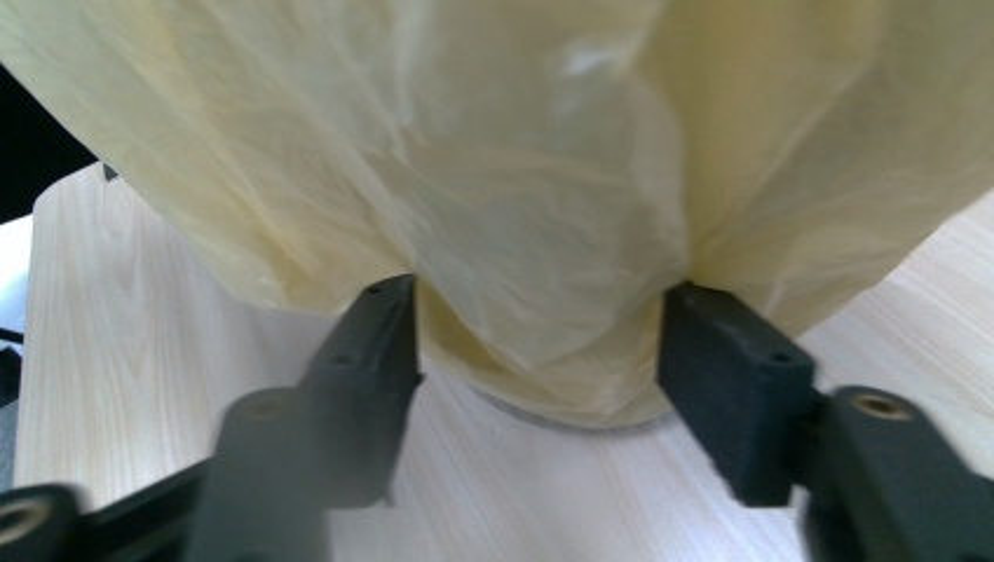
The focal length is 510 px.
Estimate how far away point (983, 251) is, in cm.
23.9
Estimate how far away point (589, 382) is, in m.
0.144
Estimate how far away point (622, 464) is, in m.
0.216
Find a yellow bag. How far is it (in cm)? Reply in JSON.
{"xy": [556, 153], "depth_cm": 6.7}
